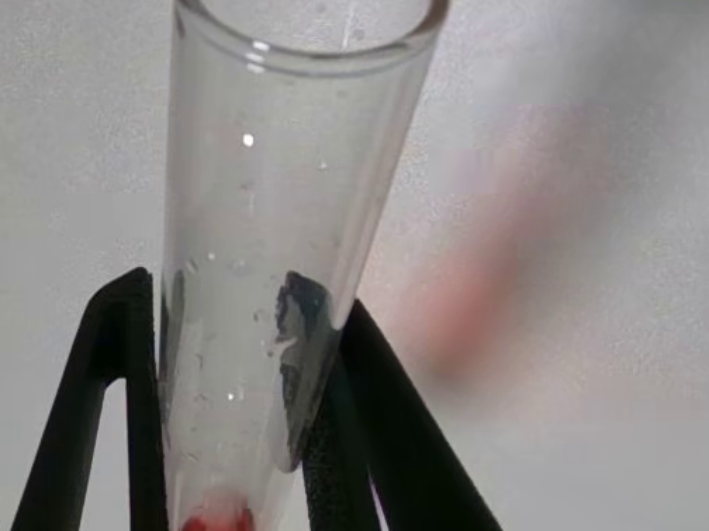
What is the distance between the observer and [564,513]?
9.87 inches

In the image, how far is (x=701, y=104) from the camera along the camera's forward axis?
0.631ft

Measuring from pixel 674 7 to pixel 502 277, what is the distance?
6.6 centimetres

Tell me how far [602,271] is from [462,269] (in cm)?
3.0

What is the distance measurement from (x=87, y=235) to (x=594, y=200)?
0.446ft

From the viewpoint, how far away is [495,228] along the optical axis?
21.7 cm

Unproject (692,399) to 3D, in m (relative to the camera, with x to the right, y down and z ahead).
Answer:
(0.074, 0.031, 0.223)

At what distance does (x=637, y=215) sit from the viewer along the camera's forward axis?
0.21 m

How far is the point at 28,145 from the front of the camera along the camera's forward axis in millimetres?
248

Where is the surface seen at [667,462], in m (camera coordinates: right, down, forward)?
(0.072, 0.047, 0.233)

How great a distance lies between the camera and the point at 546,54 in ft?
0.64

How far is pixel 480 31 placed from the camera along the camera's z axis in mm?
198

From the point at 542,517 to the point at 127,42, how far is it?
0.17 meters

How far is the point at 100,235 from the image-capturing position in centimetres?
25.6

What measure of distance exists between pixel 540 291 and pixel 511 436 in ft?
0.14

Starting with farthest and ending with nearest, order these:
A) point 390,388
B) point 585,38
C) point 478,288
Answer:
point 478,288
point 585,38
point 390,388

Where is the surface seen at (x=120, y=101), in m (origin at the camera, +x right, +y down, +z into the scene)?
(-0.061, -0.043, 0.232)

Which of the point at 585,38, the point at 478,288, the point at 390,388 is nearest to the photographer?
the point at 390,388

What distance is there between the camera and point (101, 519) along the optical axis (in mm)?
327

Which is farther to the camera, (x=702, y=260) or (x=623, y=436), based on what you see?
(x=623, y=436)

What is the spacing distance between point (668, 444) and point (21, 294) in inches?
7.39

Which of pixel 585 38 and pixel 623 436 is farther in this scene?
pixel 623 436
